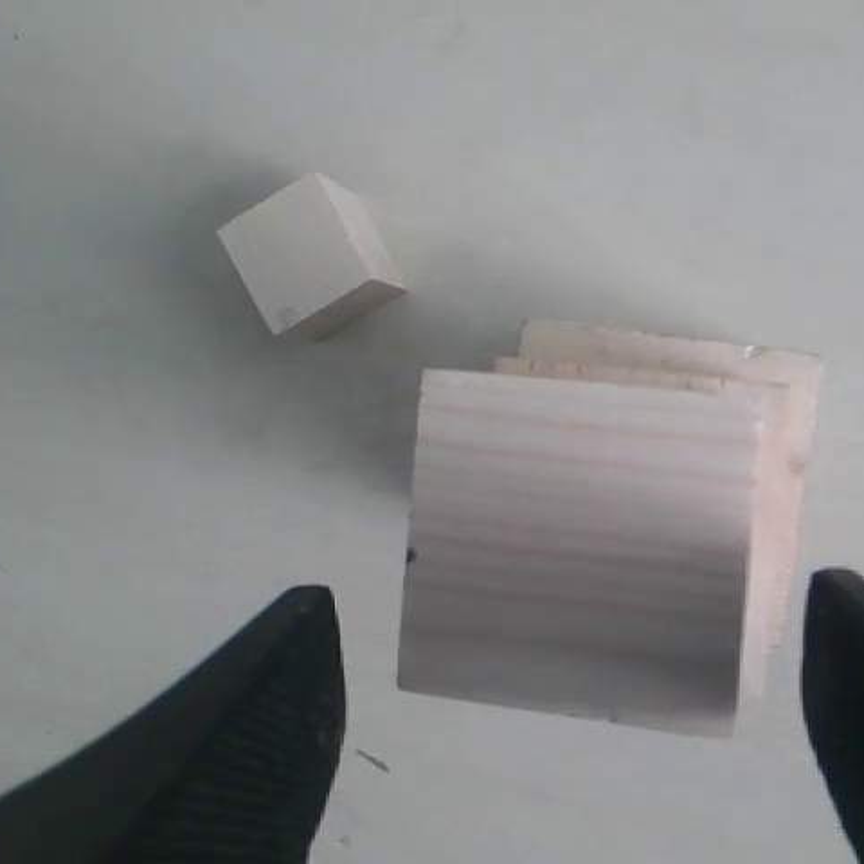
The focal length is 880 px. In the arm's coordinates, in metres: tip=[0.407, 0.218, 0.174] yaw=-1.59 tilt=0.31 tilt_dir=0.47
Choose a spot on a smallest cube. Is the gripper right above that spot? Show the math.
Smallest cube: at (310, 256)
Where the gripper would land: (578, 618)
Offset right in the image ≈ -0.108 m
Offset up in the image ≈ 0.065 m
Image right, in the arm's axes = (cos(yaw), sin(yaw)) = (cos(-1.59), sin(-1.59)) = (-0.019, -1.000)
Image up, in the arm's axes = (-sin(yaw), cos(yaw)) = (1.000, -0.019)
Move = offset right × image right + offset up × image up = -0.108 × (-0.019, -1.000) + 0.065 × (1.000, -0.019) = (0.067, 0.107) m
New position = tip + move = (0.407, 0.218) + (0.067, 0.107) = (0.474, 0.325) m
Distance to move = √(0.067² + 0.107²) = 0.126 m
Lined up (within 0.02 m)? 0.126 ≥ 0.02, so no
